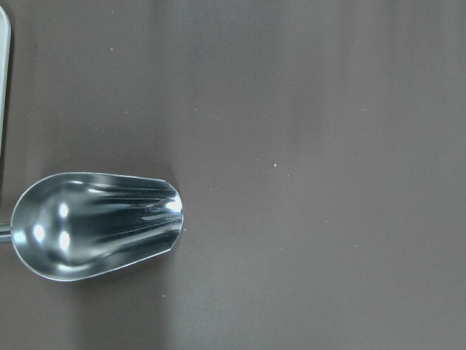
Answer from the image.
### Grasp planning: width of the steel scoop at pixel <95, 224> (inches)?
~3.8 in

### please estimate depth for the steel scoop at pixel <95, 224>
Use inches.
~12.6 in

